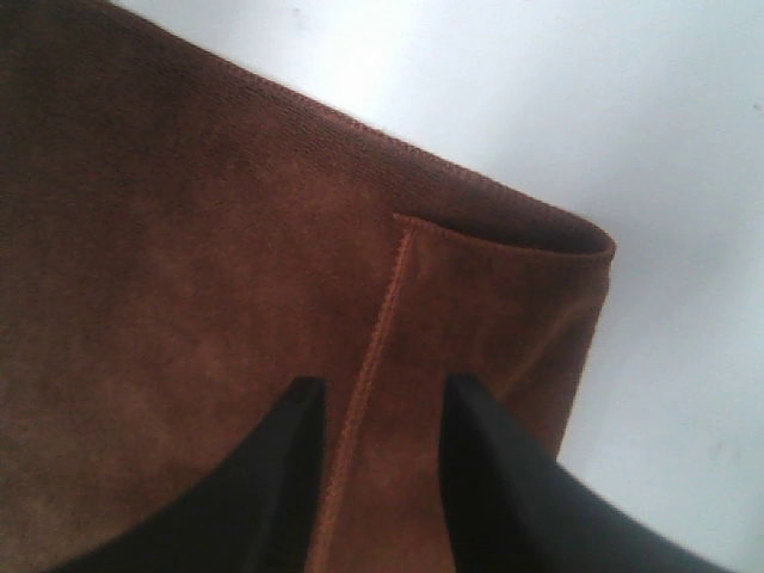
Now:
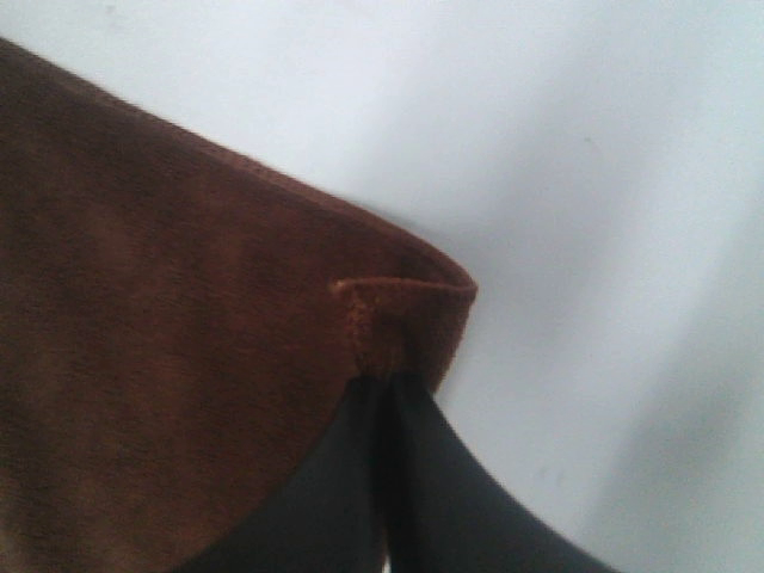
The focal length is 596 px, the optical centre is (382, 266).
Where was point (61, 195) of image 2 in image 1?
[261, 172]
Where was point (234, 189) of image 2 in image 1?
[408, 162]
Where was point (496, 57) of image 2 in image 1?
[665, 24]
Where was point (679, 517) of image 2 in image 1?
out of view
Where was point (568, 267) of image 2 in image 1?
[742, 235]
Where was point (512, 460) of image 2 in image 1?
[679, 428]
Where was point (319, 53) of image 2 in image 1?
[488, 31]
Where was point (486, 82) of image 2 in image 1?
[655, 49]
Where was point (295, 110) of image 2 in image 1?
[464, 86]
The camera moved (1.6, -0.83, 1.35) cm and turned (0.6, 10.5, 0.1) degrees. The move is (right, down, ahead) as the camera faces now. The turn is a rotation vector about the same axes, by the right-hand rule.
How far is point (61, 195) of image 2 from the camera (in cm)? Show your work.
In image 1: (261, 172)
Lens distortion: small
Corrected for the turn = (261, 172) rotated by (-0.6, -10.5, -0.1) degrees = (142, 174)
Parallax in x = 142 - 61 = 81 px
Pixels from centre = 142 - 382 = -240 px
Depth = (focal length * move right - pixels from centre * move ahead) / parallax = (596 * 1.6 - (-240) * 1.35) / 81 = (953.6 - (-324)) / 81 = 1277.6 / 81 = 15.8 cm
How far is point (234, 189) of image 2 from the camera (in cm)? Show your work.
In image 1: (408, 162)
Lens distortion: small
Corrected for the turn = (408, 162) rotated by (-0.6, -10.5, -0.1) degrees = (298, 168)
Parallax in x = 298 - 234 = 64 px
Pixels from centre = 298 - 382 = -84 px
Depth = (focal length * move right - pixels from centre * move ahead) / parallax = (596 * 1.6 - (-84) * 1.35) / 64 = (953.6 - (-113.4)) / 64 = 1067 / 64 = 16.7 cm
